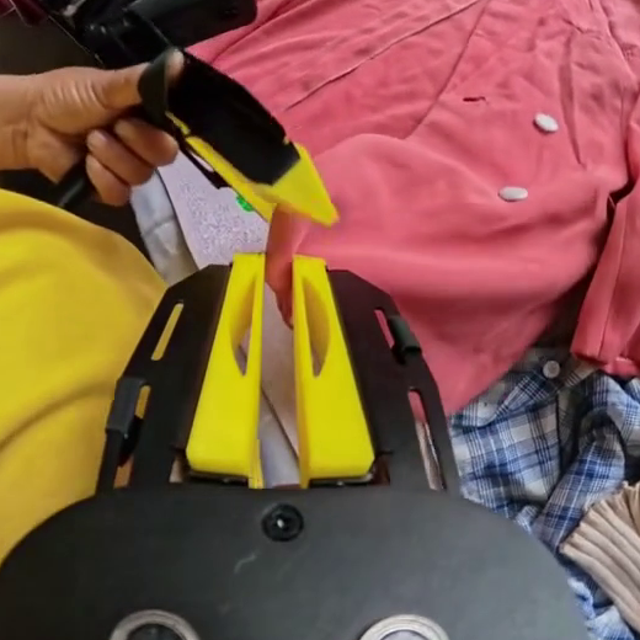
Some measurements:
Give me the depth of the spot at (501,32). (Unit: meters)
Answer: approx. 0.281 m
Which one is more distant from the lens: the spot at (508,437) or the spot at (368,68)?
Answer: the spot at (368,68)
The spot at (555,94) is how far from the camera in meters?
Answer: approx. 0.244 m
